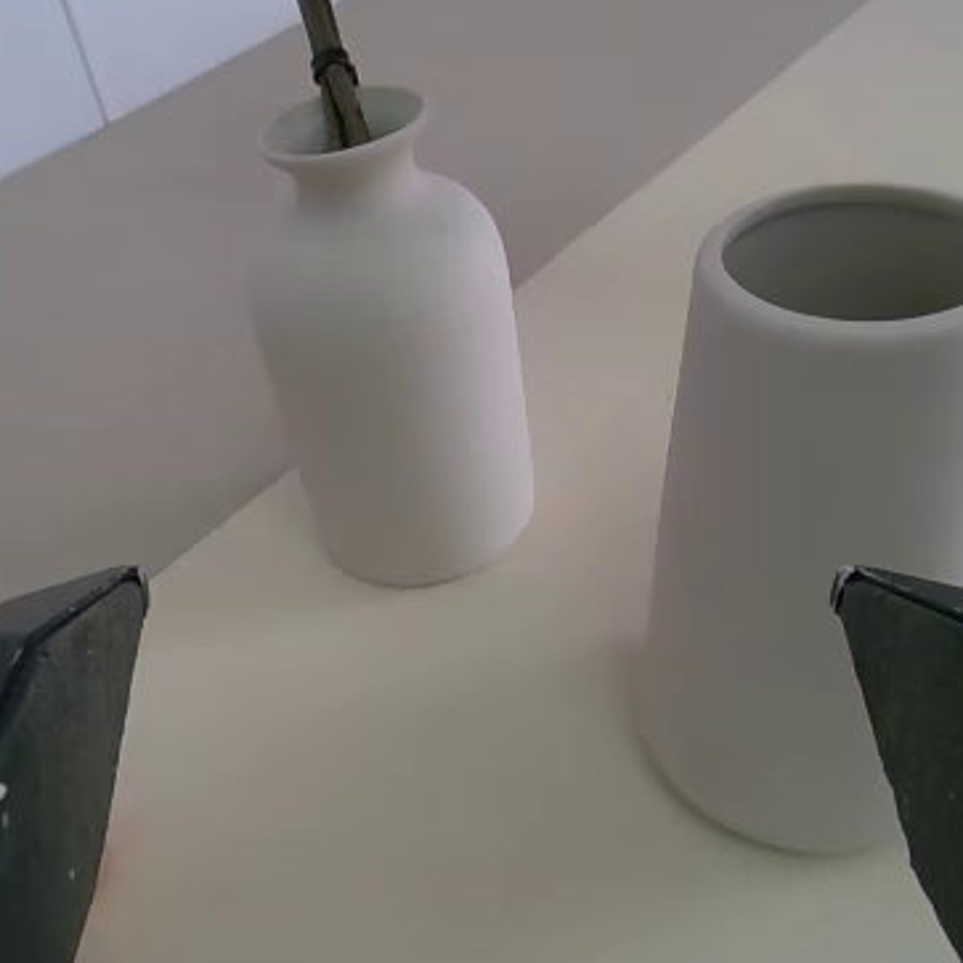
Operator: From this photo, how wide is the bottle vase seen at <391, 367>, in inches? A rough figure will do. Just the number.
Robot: 3
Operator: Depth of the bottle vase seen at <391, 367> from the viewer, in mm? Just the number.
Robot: 282
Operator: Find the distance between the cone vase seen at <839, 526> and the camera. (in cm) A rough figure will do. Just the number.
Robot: 19
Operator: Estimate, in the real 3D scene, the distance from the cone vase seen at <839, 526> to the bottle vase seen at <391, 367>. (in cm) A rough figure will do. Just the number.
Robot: 13
